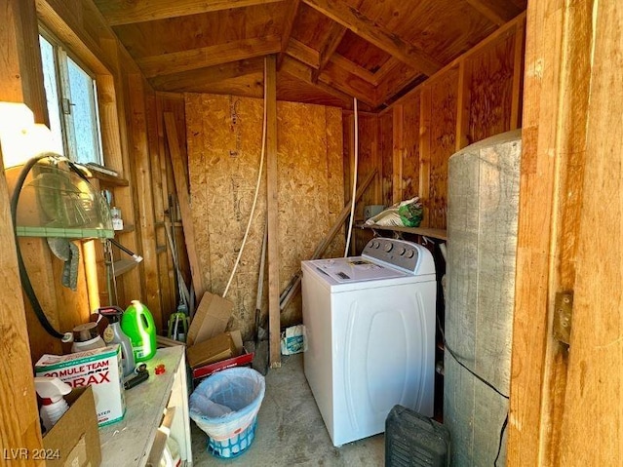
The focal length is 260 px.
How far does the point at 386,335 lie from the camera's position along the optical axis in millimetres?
1460

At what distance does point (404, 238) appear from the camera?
219 centimetres

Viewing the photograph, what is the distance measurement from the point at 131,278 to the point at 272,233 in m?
1.03

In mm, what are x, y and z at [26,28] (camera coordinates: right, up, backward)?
(-886, 637, -818)

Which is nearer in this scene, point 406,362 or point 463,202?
point 463,202

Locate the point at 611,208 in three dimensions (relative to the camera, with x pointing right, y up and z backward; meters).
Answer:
(0.38, 0.03, -0.33)

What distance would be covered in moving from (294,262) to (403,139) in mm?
1535

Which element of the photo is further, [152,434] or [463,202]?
[463,202]

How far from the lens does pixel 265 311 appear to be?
2565 mm

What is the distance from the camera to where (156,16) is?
1.47 meters

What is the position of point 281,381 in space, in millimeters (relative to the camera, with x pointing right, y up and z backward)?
(-236, -1153, -2043)

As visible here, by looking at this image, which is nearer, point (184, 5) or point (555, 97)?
point (555, 97)

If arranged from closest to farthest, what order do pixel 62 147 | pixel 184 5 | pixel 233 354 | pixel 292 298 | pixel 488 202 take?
pixel 488 202, pixel 62 147, pixel 184 5, pixel 233 354, pixel 292 298

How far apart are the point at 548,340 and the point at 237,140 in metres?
2.45

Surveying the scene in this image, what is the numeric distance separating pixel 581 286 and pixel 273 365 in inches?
87.6

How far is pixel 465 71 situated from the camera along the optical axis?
5.49 ft

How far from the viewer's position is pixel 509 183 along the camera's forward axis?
86cm

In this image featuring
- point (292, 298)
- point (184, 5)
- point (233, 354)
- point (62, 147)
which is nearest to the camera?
point (62, 147)

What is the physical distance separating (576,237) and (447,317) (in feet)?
3.06

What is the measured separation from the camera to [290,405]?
1804 millimetres

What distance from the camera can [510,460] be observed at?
50 cm

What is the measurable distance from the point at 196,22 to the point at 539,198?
2.26 m

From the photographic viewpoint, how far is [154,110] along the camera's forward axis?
221 centimetres
